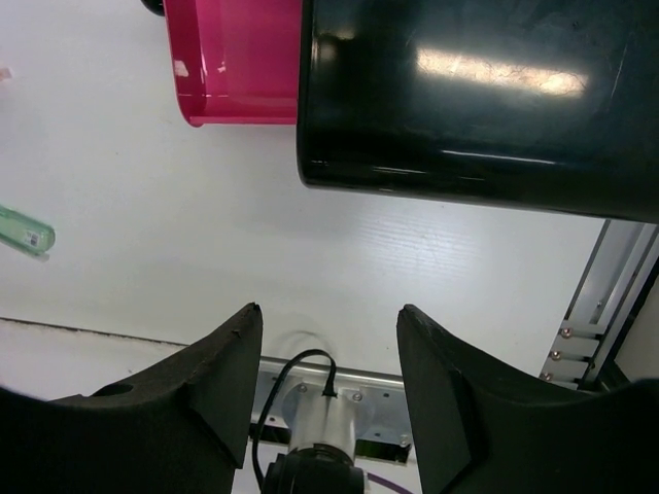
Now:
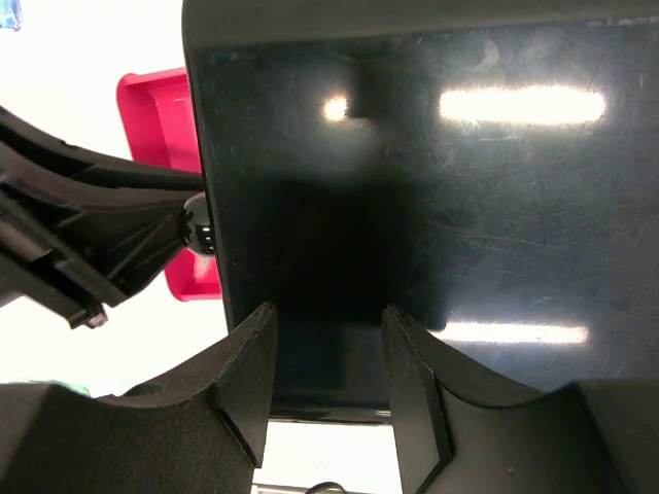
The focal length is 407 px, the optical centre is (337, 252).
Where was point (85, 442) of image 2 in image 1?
on the gripper
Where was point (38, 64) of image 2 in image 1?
out of view
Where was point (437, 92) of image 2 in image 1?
out of view
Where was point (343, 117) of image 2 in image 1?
out of view
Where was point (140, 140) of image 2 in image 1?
out of view
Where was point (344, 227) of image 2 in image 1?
out of view
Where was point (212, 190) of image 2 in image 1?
moved
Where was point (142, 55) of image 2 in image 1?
out of view
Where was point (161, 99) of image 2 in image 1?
out of view
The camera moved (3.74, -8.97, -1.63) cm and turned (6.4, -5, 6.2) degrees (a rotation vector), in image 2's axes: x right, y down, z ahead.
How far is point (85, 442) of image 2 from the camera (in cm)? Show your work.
In image 1: it moves with the camera, so can't triangulate
Depth: about 3.9 cm
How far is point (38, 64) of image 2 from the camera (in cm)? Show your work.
In image 1: out of view, so can't triangulate
Depth: about 31.4 cm
